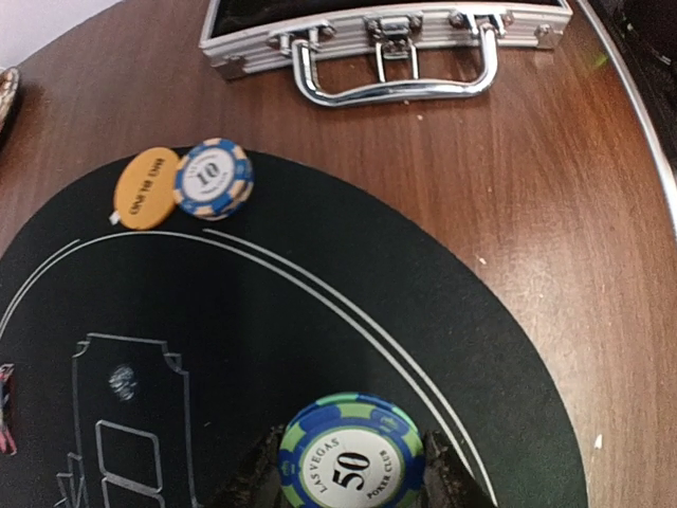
how far away is the spot at pixel (307, 383) from the camera in this shot
Answer:
6 inches
I need to know which of the spot at pixel (615, 302) and the spot at pixel (538, 85) is farther from the camera.
Answer:
The spot at pixel (538, 85)
What depth does the camera see the spot at pixel (616, 174) at?
Answer:
6 inches
Is the spot at pixel (430, 448) in front of the spot at pixel (420, 156), as seen from the camera? Answer yes or no.
Answer:
Yes
Depth to the spot at pixel (422, 198), please.
Answer:
6 inches
Q: distance between the spot at pixel (422, 198) and the spot at pixel (430, 448)?
Answer:
4 inches
